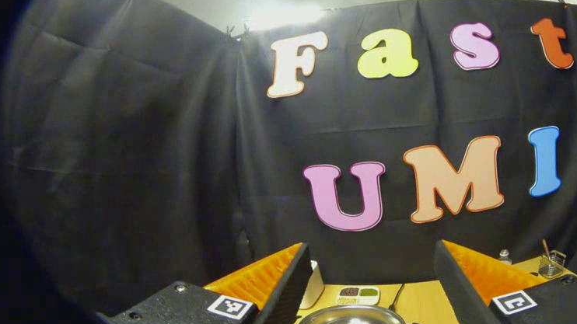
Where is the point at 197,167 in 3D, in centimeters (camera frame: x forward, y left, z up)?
(89.5, 34.5, -3.2)

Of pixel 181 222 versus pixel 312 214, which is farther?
pixel 312 214

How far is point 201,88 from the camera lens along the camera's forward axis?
94.1cm

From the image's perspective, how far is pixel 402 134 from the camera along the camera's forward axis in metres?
0.737

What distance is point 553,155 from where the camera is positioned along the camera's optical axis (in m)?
0.493

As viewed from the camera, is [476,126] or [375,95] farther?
[375,95]

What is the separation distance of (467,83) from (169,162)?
3.476 ft

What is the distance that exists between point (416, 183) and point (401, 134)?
19.2cm

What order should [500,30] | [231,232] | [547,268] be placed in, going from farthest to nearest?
[231,232]
[500,30]
[547,268]

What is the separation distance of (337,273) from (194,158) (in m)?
0.734

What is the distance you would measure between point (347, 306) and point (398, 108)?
71.0cm

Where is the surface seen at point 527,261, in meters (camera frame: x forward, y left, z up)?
(0.552, -0.846, -0.507)

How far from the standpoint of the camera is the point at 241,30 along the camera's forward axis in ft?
3.857

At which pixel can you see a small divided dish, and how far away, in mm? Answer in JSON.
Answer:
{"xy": [357, 295], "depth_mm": 782}

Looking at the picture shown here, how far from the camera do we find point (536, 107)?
50.7cm

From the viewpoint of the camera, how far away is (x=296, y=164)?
93.9 centimetres

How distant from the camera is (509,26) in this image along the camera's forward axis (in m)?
0.508

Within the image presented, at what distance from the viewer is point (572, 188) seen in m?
0.450

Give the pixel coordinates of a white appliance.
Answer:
(312, 283)
